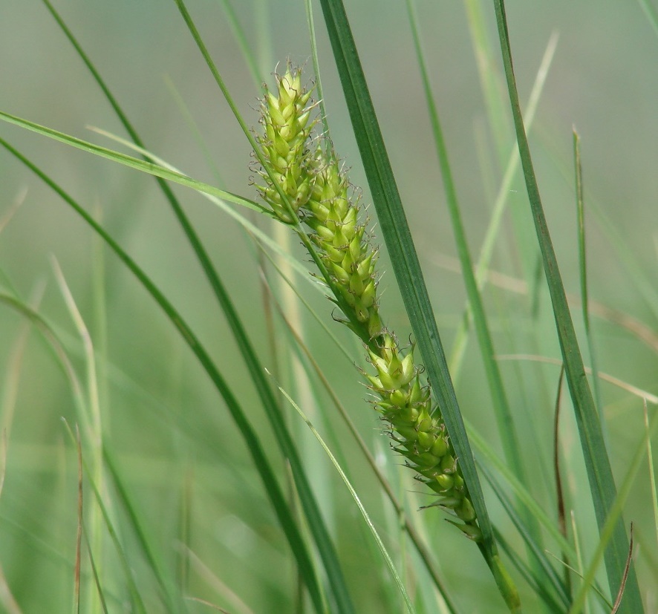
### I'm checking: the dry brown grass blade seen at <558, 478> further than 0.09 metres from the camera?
Yes

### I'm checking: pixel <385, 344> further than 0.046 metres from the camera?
Yes

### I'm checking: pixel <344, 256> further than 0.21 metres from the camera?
No

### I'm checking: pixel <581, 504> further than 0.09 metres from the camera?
Yes

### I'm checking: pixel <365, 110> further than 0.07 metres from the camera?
Yes

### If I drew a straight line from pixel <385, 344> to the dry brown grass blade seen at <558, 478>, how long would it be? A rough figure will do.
4 centimetres

